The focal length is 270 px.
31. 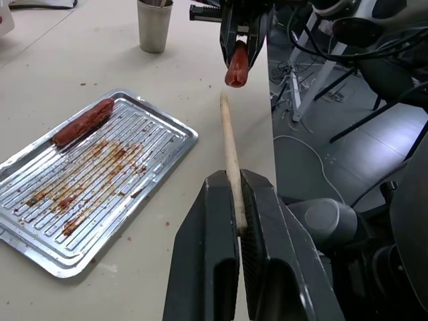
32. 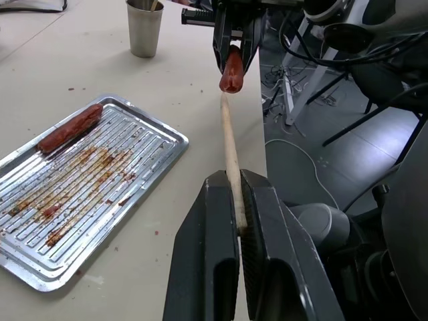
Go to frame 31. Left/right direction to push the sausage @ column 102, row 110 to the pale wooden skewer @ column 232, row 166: right.
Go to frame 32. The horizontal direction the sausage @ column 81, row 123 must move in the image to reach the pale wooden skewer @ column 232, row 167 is right.
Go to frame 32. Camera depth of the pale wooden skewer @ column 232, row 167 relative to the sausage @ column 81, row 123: closer.
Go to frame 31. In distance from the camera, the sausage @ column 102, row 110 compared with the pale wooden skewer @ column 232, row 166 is farther.
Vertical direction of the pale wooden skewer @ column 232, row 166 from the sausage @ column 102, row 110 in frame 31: down
